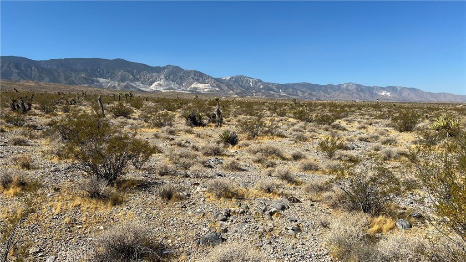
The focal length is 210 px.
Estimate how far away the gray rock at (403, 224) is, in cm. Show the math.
Opposite edges: (395, 224), (410, 224)
Actual size ≈ 35.0 cm
Apparent size = 410 - 395 = 15 px
Depth = focal length × actual size / apparent size = 210 × 35.0 / 15 = 490.0 cm
